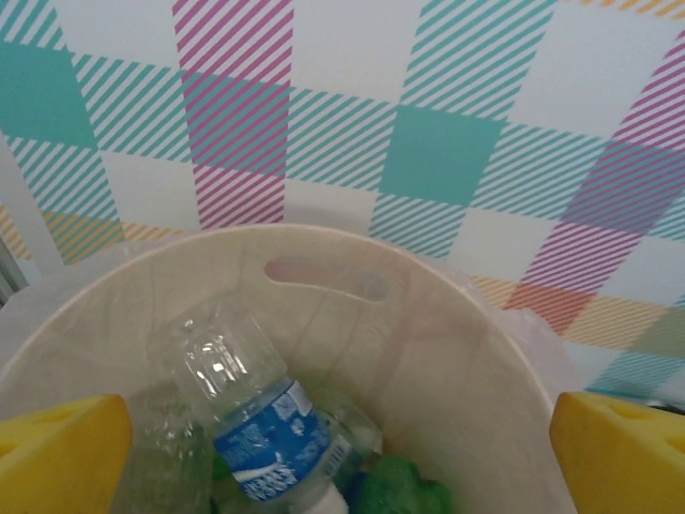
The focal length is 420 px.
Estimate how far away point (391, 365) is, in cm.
32.8
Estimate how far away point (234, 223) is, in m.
0.44
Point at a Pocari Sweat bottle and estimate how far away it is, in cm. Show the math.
Location: (272, 438)
Edge pixels: (214, 445), (302, 388)
Size in the image = sqrt((302 - 214)**2 + (445 - 388)**2) = 105 px
Real size ~ 6.1 cm
Depth = focal length * real size / size in the image = 420 * 6.1 / 105 = 24.4 cm
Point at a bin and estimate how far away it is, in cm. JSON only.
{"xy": [365, 321], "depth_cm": 32.0}
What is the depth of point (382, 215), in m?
0.41
